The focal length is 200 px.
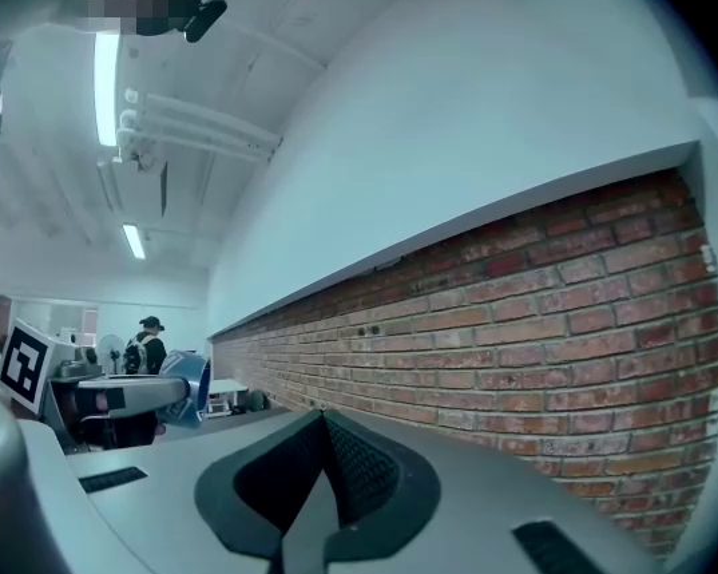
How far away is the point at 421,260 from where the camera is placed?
672mm

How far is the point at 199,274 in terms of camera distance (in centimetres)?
352.1

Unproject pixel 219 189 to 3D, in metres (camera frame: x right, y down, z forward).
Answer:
(-1.607, -1.210, 1.970)

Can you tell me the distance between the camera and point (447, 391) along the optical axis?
0.538 meters

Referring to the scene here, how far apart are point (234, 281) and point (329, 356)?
1.526m

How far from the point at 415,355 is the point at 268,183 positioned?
1.633 metres

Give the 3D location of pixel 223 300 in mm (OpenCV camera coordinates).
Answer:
(-1682, 143, 2186)

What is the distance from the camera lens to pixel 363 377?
0.757 metres

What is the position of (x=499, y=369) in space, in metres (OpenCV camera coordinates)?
(0.375, 0.207, 0.459)

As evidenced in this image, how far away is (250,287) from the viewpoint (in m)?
1.433

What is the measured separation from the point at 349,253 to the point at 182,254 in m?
4.073

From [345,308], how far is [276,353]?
760 millimetres

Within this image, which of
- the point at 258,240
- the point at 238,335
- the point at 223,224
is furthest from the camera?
the point at 223,224

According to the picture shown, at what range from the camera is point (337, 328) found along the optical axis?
0.899 m

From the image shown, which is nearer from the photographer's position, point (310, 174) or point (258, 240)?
point (310, 174)

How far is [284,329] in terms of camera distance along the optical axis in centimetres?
124.2

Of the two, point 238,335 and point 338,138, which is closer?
point 338,138

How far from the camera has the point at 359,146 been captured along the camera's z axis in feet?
2.464

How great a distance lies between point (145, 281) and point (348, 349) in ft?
14.895

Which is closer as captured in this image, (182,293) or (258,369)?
(258,369)

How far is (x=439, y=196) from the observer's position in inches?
19.95

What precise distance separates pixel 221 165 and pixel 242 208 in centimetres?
52.4

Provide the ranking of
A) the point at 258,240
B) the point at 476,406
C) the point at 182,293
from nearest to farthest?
1. the point at 476,406
2. the point at 258,240
3. the point at 182,293
